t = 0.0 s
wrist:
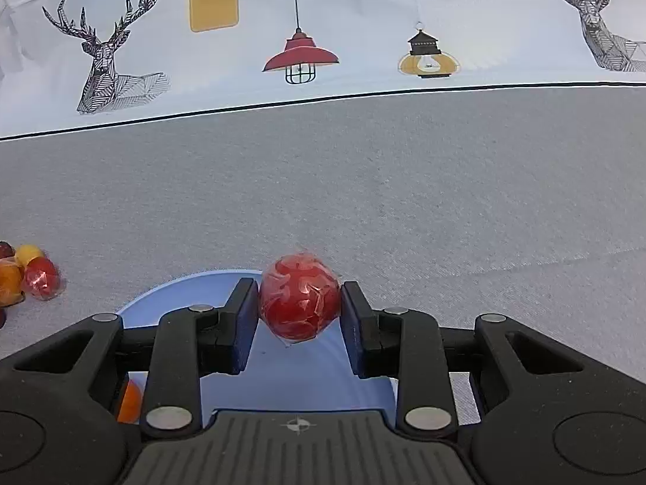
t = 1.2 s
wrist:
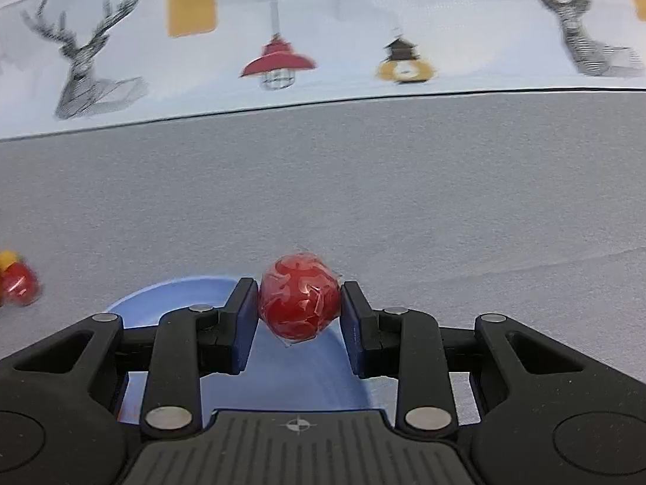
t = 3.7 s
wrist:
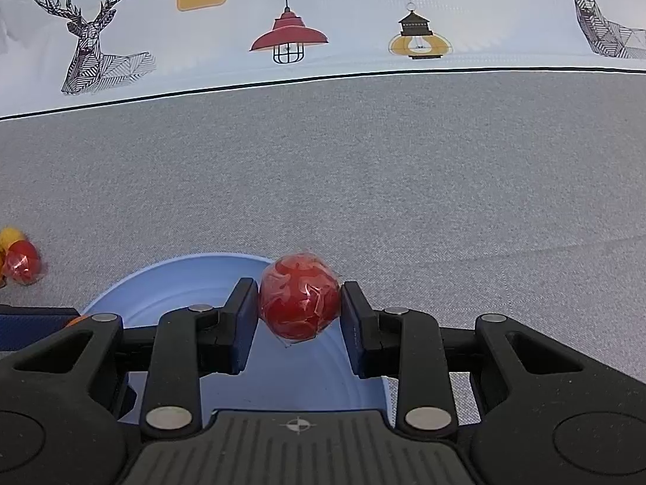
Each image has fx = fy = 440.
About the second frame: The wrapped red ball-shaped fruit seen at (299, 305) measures 1 inch across.
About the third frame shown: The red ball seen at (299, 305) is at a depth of 5 inches.
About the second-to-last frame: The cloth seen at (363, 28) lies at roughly 18 inches from the camera.
